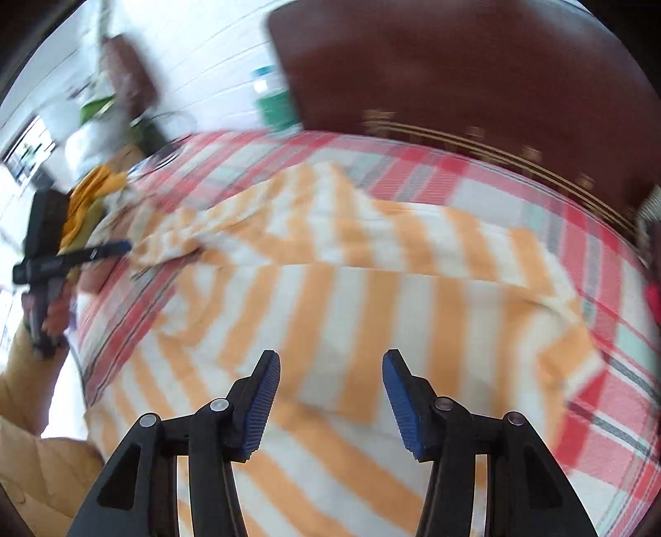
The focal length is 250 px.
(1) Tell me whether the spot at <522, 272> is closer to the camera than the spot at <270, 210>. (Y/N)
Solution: Y.
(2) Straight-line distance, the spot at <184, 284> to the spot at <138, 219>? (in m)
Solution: 0.242 metres.
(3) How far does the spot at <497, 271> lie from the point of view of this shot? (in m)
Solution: 0.159 metres.
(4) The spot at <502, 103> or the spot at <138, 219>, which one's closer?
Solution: The spot at <502, 103>.
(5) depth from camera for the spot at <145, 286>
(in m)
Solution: 0.282 metres.
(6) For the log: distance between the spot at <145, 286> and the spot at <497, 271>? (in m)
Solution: 0.398 metres.
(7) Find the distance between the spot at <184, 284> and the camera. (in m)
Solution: 0.251 metres.
